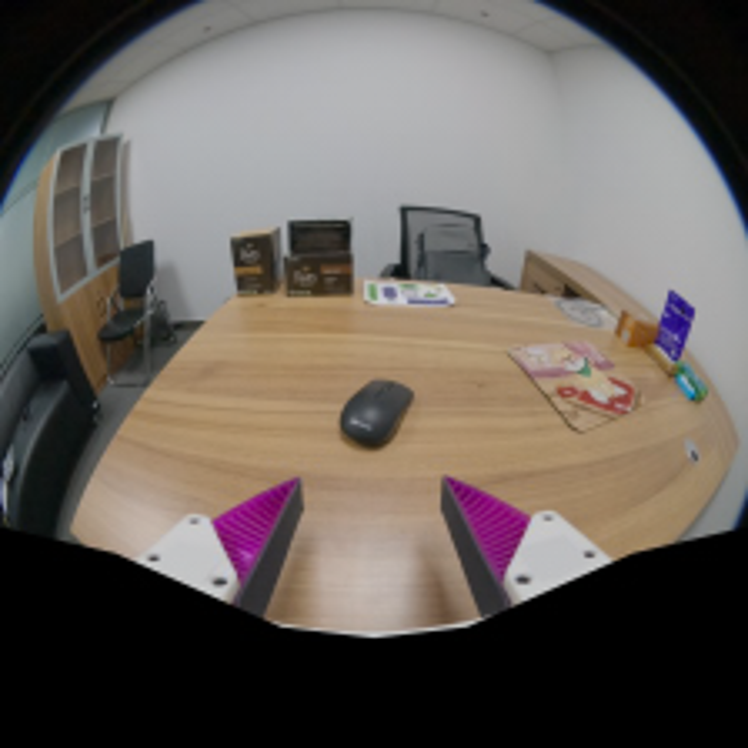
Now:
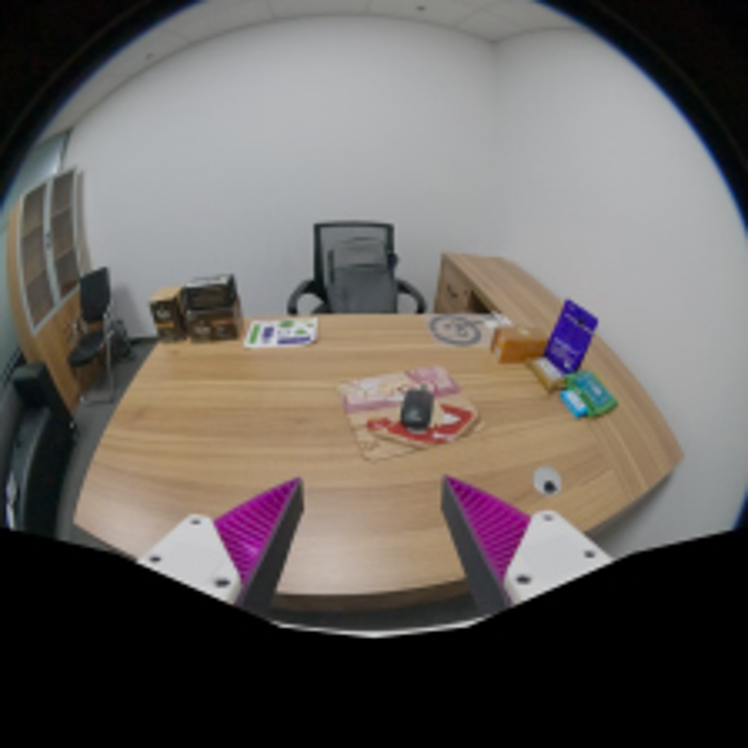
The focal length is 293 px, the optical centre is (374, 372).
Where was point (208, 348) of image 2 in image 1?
[312, 302]
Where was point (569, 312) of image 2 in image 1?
[673, 302]
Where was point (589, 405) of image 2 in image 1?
[695, 389]
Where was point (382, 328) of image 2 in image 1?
[516, 302]
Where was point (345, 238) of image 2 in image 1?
[434, 223]
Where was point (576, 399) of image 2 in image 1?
[687, 382]
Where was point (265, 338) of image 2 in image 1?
[389, 297]
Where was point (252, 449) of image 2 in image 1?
[427, 419]
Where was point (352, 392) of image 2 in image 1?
[524, 357]
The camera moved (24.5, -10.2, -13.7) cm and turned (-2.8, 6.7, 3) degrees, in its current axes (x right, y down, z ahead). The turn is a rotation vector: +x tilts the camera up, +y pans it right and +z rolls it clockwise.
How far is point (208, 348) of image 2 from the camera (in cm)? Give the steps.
Match in image 1: (312, 302)
Lens distortion: too large to triangulate
Estimated depth: about 70.2 cm
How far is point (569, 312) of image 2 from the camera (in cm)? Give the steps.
Match in image 1: (673, 302)
Lens distortion: too large to triangulate
Estimated depth: about 66.6 cm
